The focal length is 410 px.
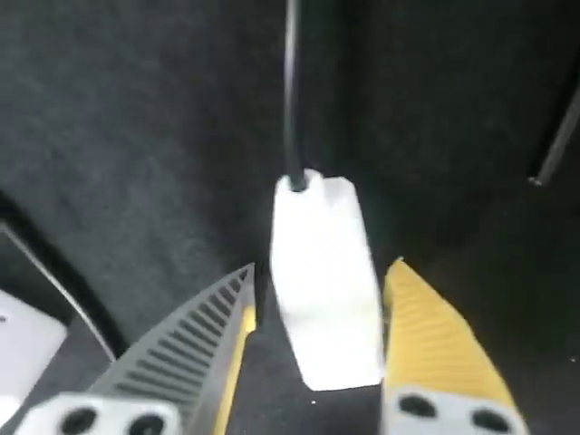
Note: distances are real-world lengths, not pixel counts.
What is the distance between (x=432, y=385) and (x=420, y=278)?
34 millimetres

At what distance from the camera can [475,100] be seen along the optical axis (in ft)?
0.303

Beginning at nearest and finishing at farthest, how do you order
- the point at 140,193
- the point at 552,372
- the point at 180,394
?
the point at 180,394 < the point at 140,193 < the point at 552,372

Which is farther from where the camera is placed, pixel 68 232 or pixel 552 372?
pixel 552 372

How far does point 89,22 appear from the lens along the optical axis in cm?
8.3

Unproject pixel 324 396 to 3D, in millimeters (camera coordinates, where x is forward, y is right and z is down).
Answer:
(147, 16, 65)

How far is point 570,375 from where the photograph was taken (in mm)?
143

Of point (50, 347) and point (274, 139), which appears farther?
point (50, 347)

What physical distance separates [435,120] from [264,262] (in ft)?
0.188

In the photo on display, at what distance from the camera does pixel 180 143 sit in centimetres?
9.7

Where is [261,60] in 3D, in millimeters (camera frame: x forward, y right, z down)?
(87, -4, -32)

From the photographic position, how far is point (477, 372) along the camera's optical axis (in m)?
0.080

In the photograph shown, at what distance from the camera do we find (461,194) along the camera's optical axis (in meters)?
0.105

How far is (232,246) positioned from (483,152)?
0.221 ft

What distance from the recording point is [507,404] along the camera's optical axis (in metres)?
0.073

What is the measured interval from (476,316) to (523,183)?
4.6cm

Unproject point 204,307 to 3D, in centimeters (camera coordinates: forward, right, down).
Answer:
(10.2, -1.9, 2.3)

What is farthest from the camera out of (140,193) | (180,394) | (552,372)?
(552,372)

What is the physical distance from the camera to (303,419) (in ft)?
0.507

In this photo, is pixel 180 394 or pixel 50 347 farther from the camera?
pixel 50 347

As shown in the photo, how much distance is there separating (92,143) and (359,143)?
6.2 cm

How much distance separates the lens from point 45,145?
0.097 m

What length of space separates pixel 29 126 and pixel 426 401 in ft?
0.332
